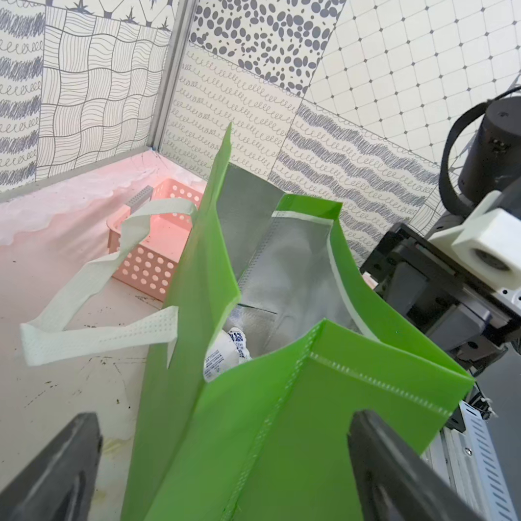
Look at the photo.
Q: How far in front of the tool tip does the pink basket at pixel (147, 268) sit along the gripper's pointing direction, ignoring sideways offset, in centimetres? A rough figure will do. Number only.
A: 33
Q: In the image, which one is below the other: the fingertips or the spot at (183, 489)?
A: the spot at (183, 489)
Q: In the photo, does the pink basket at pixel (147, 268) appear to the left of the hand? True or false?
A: true
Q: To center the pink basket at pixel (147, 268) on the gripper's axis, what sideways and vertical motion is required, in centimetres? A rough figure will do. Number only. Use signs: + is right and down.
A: (-11, 15)
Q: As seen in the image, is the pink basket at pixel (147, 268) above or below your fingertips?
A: above
